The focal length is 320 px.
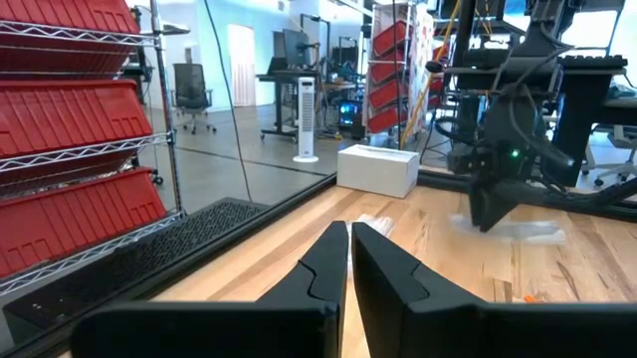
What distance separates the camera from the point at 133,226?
1190mm

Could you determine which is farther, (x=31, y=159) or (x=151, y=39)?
(x=151, y=39)

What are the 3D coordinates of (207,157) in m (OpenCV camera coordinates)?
(-1.328, -0.287, 3.760)

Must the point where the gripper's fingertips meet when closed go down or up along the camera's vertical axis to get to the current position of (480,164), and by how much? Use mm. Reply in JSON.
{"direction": "up", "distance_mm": 46}

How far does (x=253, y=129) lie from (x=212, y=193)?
263.7 cm

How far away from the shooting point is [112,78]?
1.12m

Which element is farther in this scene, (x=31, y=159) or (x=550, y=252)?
(x=31, y=159)

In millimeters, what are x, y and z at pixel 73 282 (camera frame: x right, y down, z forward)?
(-478, 194, 614)

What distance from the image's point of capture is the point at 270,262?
17.25 inches

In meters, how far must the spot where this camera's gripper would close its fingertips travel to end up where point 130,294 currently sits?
0.33

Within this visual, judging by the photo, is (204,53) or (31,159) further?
(204,53)

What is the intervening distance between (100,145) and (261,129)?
150.29 inches

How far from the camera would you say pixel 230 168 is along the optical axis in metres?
3.35

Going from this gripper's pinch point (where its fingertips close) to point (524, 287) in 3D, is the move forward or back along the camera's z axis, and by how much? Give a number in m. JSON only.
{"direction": "forward", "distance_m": 0.285}

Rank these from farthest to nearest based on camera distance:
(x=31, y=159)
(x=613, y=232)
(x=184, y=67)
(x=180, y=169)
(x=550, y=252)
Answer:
(x=184, y=67)
(x=180, y=169)
(x=31, y=159)
(x=613, y=232)
(x=550, y=252)

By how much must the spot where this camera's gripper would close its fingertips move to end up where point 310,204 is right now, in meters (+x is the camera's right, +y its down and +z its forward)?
(-0.032, 0.024, 0.520)

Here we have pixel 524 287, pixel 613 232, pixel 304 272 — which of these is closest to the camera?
pixel 304 272

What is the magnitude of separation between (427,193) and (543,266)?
0.29 meters

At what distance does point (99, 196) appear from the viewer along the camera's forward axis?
1.13 meters

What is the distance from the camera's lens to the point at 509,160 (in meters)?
0.46

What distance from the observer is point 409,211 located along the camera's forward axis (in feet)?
1.99

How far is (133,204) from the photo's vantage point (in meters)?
1.22

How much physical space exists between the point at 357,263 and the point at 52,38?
1083mm

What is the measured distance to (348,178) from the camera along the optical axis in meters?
0.72

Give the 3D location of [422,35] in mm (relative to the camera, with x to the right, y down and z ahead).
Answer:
(930, -1351, 2948)

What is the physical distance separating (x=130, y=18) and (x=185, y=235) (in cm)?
71.8

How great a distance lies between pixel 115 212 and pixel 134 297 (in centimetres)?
97.8
